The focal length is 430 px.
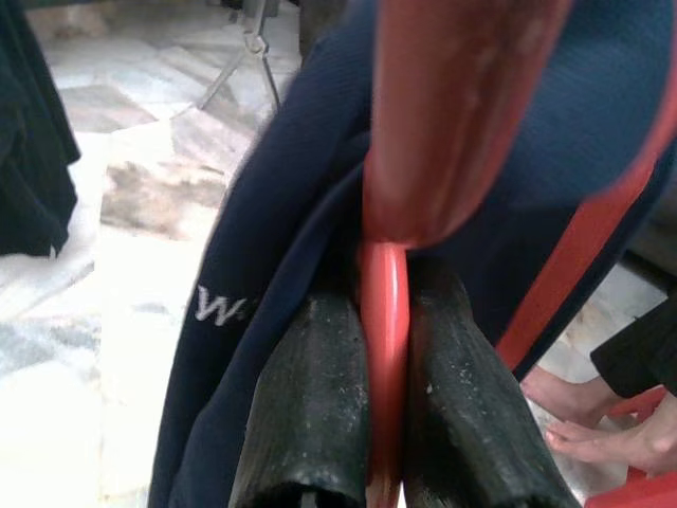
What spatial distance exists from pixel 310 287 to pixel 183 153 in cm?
124.8

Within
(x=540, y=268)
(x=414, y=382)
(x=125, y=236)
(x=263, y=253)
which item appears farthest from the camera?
(x=125, y=236)

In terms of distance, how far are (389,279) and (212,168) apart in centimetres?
121.2

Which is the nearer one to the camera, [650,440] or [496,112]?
[496,112]

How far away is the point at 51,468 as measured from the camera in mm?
650

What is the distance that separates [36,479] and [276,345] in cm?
78.7

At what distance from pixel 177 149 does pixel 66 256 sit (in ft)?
1.497

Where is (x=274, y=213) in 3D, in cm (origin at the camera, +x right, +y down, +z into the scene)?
(-1.2, -0.8, 8.1)

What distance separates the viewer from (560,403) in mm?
911

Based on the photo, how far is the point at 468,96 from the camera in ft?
0.229

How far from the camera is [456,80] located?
0.068m

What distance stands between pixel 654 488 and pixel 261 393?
955 millimetres

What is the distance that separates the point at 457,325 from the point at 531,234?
4.9cm

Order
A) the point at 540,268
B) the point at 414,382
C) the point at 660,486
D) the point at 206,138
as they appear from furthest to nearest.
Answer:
1. the point at 206,138
2. the point at 660,486
3. the point at 540,268
4. the point at 414,382

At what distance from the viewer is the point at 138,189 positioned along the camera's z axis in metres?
1.071

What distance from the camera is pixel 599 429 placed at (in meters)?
0.930

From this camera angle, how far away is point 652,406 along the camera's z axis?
0.861 meters

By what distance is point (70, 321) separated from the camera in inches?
31.69

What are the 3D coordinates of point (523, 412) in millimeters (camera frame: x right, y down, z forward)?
(24, 21, 56)

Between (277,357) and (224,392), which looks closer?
(277,357)

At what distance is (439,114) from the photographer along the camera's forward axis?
74 mm

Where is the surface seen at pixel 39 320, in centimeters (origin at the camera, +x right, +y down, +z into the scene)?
(-56.5, 12.0, 79.2)

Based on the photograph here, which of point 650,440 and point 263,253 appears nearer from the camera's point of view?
point 263,253
